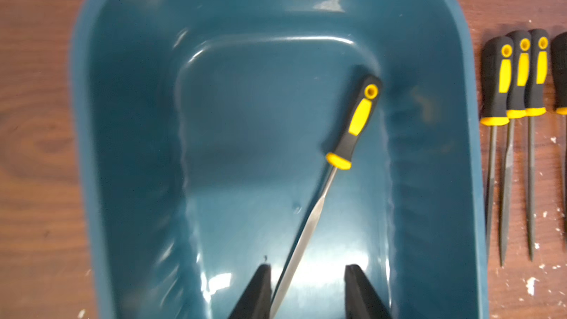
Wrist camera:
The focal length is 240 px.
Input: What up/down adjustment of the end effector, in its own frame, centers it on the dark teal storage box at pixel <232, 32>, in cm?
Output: 7.3 centimetres up.
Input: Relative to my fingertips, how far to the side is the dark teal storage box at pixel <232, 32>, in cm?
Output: 4.5 centimetres to the left.
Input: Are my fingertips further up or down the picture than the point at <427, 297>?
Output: Up.
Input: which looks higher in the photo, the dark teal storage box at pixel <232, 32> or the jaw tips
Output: The dark teal storage box at pixel <232, 32>.
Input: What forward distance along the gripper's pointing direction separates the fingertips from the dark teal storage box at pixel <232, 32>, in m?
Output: 0.097 metres.
